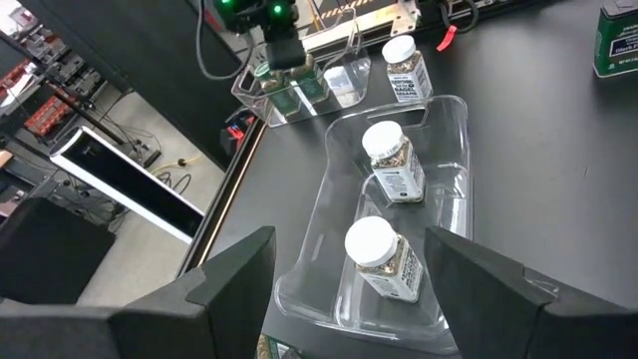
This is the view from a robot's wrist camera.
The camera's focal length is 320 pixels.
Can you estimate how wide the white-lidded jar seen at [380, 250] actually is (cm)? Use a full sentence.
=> Measured across, the white-lidded jar seen at [380, 250] comes to 5.4 centimetres.
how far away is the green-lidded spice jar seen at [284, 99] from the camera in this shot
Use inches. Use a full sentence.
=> Along the camera's viewing axis, the green-lidded spice jar seen at [284, 99] is 24.4 inches out.
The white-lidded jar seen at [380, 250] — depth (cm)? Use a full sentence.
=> The estimated depth of the white-lidded jar seen at [380, 250] from the camera is 27.5 centimetres.
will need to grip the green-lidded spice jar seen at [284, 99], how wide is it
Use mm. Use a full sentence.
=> Side to side, the width of the green-lidded spice jar seen at [284, 99] is about 49 millimetres.
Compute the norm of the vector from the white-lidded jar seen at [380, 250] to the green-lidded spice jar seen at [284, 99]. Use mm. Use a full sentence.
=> The distance from the white-lidded jar seen at [380, 250] to the green-lidded spice jar seen at [284, 99] is 425 millimetres.
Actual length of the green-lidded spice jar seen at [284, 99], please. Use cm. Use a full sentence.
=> The span of the green-lidded spice jar seen at [284, 99] along its longest direction is 10.9 centimetres.
